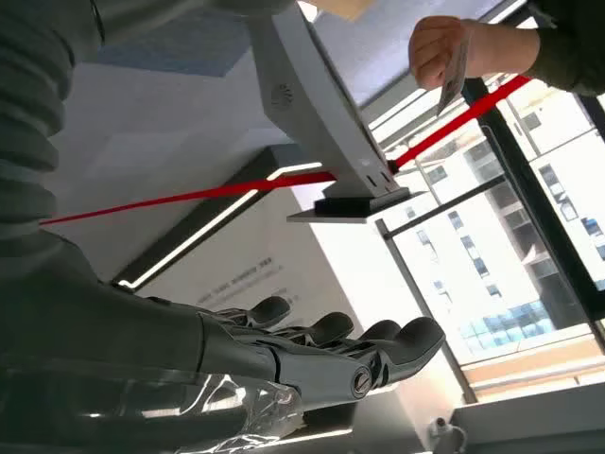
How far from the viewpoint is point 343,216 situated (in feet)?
3.999

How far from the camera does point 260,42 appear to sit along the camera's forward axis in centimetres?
139.1

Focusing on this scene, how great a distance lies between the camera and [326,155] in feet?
4.456

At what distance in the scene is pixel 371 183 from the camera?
1309 mm

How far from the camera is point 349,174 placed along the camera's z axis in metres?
1.310

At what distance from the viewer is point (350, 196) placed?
131.7 cm
